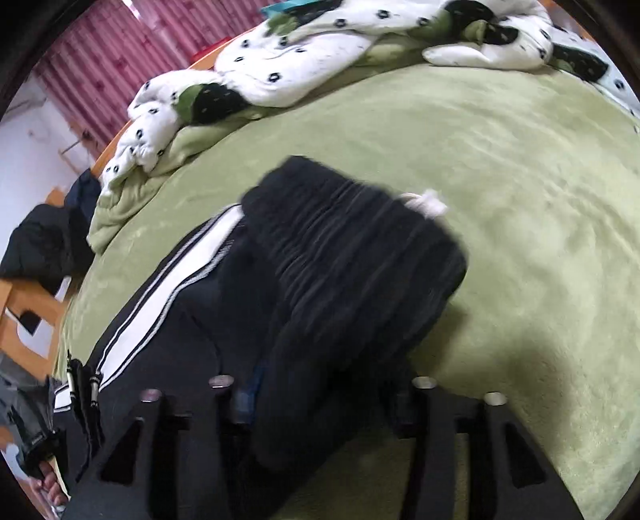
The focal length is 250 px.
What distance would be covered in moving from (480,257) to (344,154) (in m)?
0.17

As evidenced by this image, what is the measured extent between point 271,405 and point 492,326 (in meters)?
0.10

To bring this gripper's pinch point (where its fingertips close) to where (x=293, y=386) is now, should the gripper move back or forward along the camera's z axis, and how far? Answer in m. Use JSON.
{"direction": "back", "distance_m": 0.046}

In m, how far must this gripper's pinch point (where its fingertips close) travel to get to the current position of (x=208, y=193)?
0.30

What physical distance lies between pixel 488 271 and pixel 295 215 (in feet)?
0.34

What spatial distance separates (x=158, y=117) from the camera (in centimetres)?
41.2

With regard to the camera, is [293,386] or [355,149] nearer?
[293,386]

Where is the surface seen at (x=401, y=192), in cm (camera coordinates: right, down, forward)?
(5.6, -5.9, 16.7)

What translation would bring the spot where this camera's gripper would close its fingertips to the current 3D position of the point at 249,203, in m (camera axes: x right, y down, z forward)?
(-0.044, -0.076, 0.004)

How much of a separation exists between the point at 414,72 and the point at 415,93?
0.14 metres

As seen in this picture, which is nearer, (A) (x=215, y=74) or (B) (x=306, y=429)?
(B) (x=306, y=429)

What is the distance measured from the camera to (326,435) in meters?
0.08

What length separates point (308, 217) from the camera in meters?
0.11

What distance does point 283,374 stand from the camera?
8.5cm

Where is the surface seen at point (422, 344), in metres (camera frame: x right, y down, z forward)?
(0.047, 0.034, 0.108)

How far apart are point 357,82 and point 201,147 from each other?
0.39m

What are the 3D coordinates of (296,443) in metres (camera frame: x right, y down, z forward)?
(-0.011, 0.067, 0.079)

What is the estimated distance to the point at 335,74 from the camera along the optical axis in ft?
1.21

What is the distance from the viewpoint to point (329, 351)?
0.08 m

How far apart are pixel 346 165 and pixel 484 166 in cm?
12.4

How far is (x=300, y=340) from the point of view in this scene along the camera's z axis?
3.32 inches

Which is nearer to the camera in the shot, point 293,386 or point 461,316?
point 293,386

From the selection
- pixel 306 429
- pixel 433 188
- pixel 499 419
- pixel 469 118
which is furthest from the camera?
pixel 469 118

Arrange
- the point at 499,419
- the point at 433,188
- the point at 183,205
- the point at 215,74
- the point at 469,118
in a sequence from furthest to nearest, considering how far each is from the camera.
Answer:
the point at 215,74, the point at 183,205, the point at 469,118, the point at 433,188, the point at 499,419

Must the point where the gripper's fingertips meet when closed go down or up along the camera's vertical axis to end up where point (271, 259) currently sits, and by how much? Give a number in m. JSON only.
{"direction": "up", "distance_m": 0.042}

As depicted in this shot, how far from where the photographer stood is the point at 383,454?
0.09 metres

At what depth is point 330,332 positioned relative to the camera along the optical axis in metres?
0.08
